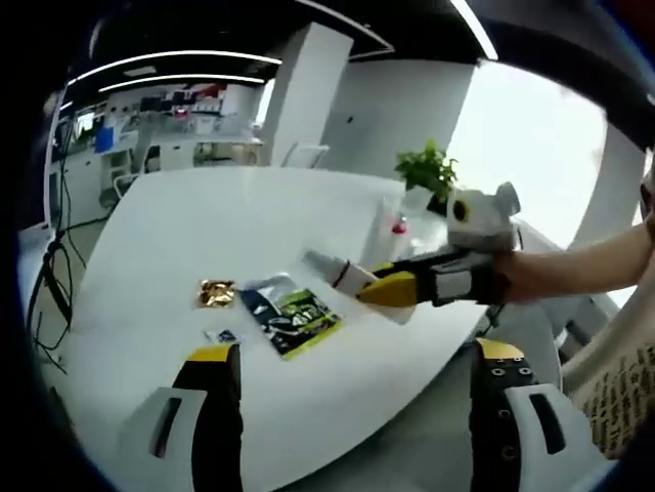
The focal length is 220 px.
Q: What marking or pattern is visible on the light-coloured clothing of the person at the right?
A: The clothing bears rows of dark markings that resemble printed text.
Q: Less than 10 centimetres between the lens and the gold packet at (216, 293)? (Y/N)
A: N
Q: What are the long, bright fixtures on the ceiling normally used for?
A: They are normally used to light the room.
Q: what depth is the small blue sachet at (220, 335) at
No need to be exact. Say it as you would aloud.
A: Twenty-five centimetres
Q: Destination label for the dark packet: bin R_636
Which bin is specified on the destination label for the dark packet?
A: Bin R_636
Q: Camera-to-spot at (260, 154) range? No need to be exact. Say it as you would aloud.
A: Two hundred sixty-six centimetres
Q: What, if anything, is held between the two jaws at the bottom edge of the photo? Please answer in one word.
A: Nothing
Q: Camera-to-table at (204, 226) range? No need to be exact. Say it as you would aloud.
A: Forty-five centimetres
